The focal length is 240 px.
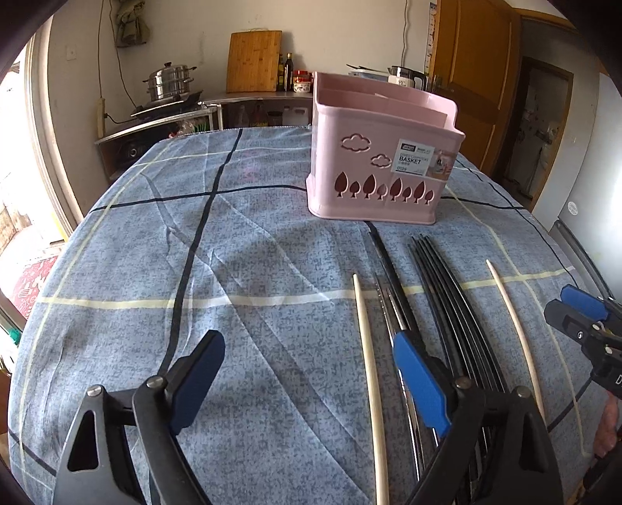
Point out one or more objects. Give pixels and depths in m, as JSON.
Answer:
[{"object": "counter", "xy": [223, 98], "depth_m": 0.923}, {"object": "pink utensil basket", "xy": [383, 155], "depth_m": 0.189}, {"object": "single black chopstick", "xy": [379, 248], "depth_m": 0.203}, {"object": "pale wooden chopstick", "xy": [363, 330], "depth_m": 0.145}]

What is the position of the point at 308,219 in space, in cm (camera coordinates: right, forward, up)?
(0.1, 22.6, 4.5)

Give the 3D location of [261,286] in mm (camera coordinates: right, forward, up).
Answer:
(-32, 167, -14)

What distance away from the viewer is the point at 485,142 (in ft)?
3.902

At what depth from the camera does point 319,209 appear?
0.233 meters

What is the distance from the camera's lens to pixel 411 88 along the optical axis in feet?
0.676

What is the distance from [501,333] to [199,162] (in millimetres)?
439

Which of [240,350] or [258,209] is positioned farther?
[258,209]

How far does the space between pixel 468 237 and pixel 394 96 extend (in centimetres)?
18.5

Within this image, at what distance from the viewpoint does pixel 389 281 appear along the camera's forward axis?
177 millimetres

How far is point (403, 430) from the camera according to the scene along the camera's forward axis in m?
0.102

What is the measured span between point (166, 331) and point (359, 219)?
199 mm

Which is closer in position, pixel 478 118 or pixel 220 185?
pixel 220 185

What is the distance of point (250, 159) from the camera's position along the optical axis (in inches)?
12.51

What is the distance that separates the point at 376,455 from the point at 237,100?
4.032 feet

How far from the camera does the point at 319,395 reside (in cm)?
11.8

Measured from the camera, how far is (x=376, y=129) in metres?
0.170

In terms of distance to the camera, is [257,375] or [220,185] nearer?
[257,375]
